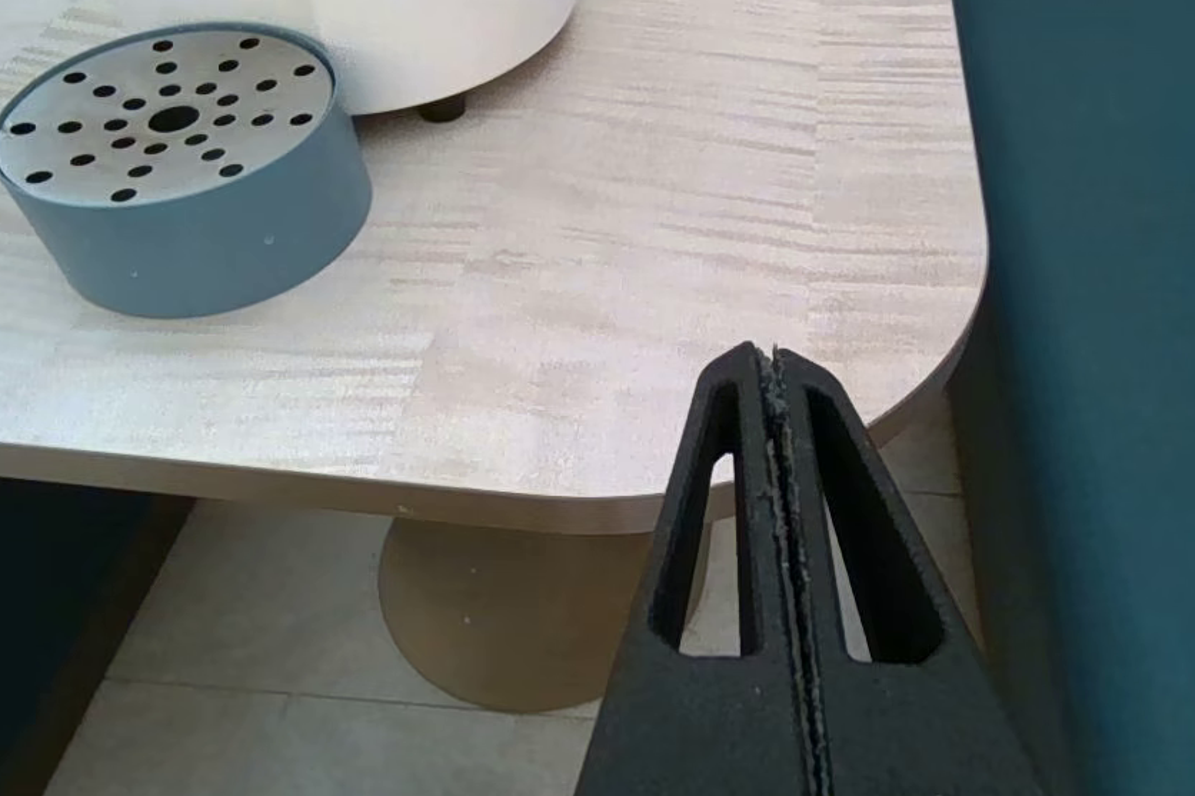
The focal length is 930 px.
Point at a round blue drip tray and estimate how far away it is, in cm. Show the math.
Location: (176, 165)
Edge pixels: (30, 223), (350, 116)
Apparent size = sqrt((350 - 30)^2 + (223 - 116)^2) = 337 px
Actual size ≈ 11.3 cm
Depth = focal length * actual size / apparent size = 930 * 11.3 / 337 = 31.2 cm
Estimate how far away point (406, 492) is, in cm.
29.2
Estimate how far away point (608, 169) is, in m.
0.386
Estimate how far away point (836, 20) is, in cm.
45.9
